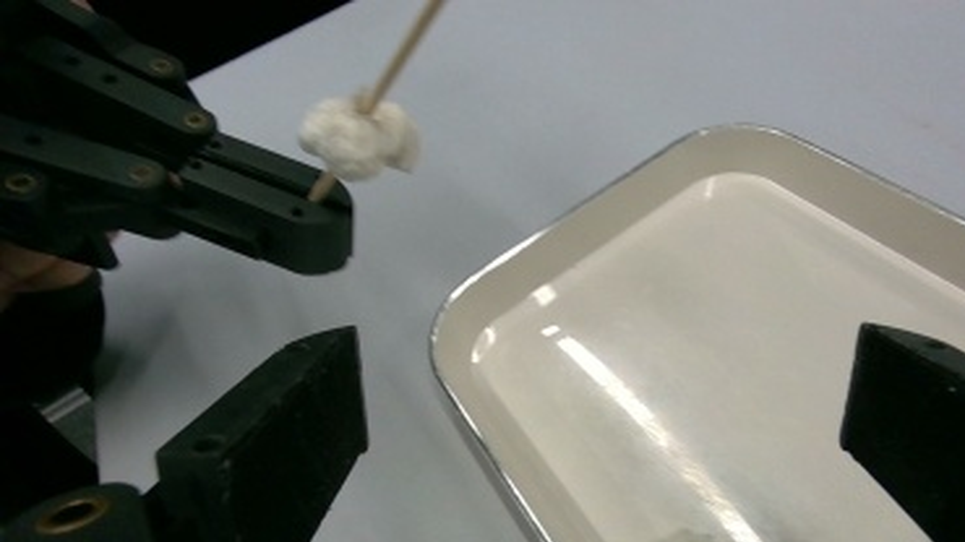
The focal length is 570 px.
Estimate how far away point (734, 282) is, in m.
0.190
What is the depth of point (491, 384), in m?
0.189
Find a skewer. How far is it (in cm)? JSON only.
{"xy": [371, 97], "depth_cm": 12.5}
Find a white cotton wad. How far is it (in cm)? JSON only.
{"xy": [363, 144], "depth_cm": 12.1}
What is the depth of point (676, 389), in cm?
17.2
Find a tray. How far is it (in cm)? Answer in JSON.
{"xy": [642, 345], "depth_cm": 18.4}
